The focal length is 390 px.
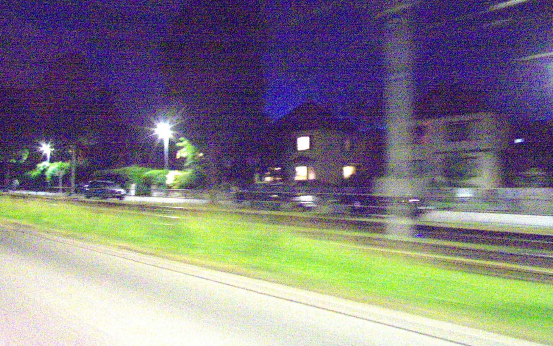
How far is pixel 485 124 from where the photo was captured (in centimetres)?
2780

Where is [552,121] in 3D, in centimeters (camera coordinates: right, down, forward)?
(4207, -765, 5950)

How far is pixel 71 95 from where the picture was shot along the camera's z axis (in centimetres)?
3422

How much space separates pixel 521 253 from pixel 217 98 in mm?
14986

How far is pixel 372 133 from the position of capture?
50.1 meters

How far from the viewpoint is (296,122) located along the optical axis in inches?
1627

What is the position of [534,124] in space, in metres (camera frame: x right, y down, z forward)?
(40.58, -7.44, 61.46)

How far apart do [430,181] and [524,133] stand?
42145 millimetres

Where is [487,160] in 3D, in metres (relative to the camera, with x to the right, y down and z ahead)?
(14.60, -0.87, 26.98)

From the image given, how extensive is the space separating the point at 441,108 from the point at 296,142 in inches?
553

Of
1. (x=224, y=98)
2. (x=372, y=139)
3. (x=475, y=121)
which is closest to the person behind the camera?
(x=224, y=98)

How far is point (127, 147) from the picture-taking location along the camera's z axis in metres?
63.1

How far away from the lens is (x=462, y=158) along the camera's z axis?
24369 mm

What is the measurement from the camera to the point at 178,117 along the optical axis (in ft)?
77.8

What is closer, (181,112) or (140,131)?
(181,112)

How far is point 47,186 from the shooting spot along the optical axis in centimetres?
5540

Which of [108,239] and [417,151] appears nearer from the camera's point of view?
[108,239]

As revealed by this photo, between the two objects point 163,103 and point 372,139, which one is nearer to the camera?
point 163,103

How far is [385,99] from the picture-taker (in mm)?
49827

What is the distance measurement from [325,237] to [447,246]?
10.7ft

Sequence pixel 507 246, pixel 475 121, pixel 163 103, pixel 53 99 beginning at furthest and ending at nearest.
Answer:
pixel 53 99
pixel 475 121
pixel 163 103
pixel 507 246

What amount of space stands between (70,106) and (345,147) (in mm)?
26340

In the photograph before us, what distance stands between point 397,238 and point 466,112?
2207 centimetres
